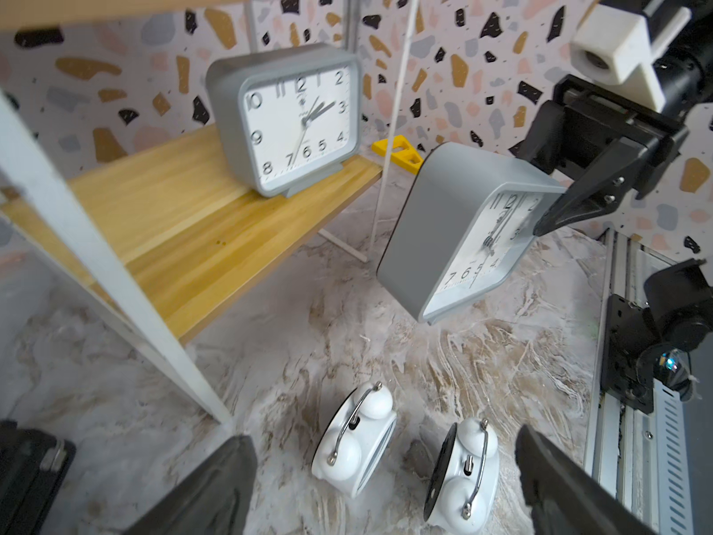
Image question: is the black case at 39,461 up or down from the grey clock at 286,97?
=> down
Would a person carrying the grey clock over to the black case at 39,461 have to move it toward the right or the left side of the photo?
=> left
